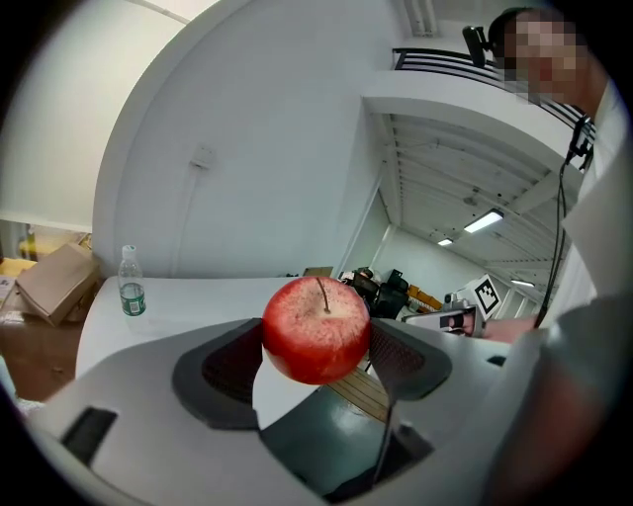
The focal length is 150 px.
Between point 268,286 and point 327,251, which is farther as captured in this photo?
point 327,251

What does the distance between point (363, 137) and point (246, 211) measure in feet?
4.329

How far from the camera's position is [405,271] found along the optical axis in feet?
16.637

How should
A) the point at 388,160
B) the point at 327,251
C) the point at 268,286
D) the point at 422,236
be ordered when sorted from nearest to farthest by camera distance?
the point at 268,286 < the point at 327,251 < the point at 388,160 < the point at 422,236

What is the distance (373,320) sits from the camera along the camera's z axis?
0.289 feet

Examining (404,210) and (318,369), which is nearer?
(318,369)

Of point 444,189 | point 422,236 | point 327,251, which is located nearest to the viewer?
point 327,251

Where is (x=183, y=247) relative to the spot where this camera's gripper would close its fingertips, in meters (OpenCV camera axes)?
(-0.583, -0.067, 0.403)

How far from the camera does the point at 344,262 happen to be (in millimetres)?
2161

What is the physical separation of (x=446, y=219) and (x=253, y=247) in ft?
14.107

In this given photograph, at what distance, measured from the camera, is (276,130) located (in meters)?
0.607

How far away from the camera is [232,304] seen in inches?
20.41

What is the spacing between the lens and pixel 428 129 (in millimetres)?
1101

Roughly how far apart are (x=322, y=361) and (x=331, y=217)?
1.390 meters

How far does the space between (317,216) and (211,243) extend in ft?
2.704

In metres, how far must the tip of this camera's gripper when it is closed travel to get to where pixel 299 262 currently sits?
1.190

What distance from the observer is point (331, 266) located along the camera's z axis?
75.93 inches

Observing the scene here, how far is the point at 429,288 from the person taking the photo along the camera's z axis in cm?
472.0

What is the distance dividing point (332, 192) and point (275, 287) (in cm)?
90.5

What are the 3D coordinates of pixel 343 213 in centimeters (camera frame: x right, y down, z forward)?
(28.3, -39.7, 156.0)

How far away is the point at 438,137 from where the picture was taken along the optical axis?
43.86 inches

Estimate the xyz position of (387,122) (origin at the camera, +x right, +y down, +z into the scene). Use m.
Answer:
(0.744, -1.375, 1.203)

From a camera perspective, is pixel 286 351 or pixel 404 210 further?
pixel 404 210

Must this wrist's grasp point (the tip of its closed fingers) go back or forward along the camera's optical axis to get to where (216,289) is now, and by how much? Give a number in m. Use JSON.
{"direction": "forward", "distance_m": 0.451}

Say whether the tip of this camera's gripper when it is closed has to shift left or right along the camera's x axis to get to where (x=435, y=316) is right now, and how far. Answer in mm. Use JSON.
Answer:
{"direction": "right", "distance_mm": 188}

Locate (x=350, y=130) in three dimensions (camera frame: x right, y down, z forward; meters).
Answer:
(0.277, -1.000, 1.027)

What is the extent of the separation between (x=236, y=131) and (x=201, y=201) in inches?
12.88
